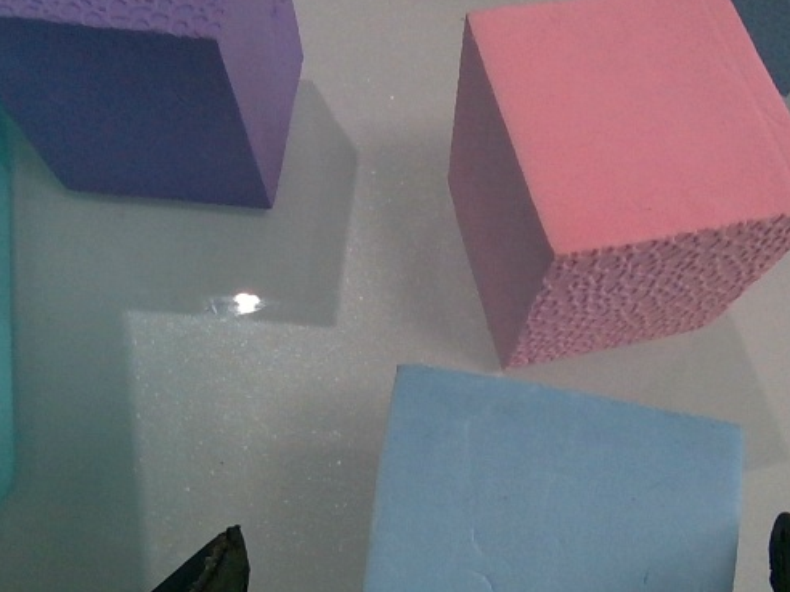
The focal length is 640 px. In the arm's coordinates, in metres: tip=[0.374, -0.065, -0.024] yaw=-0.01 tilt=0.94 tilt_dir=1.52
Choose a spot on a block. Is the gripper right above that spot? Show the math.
Block: pixel (538, 571)
Spot straight below the gripper: (489, 520)
Gap right in the image ≈ 0.006 m
Gap up in the image ≈ -0.008 m
Image right, in the arm's axes = (cos(yaw), sin(yaw)) = (cos(-0.01), sin(-0.01)) = (1.000, -0.010)
Image up, in the arm's axes = (-sin(yaw), cos(yaw)) = (0.010, 1.000)
Move = gap right · image right + gap up · image up = 0.006 · (1.000, -0.010) + (-0.008) · (0.010, 1.000) = (0.006, -0.008) m
Goal = tip + move = (0.374, -0.065) + (0.006, -0.008) = (0.380, -0.073) m
Length of the move = √(0.006² + (-0.008)²) = 0.010 m
Lined up (within 0.02 m)? 0.010 < 0.02, so yes
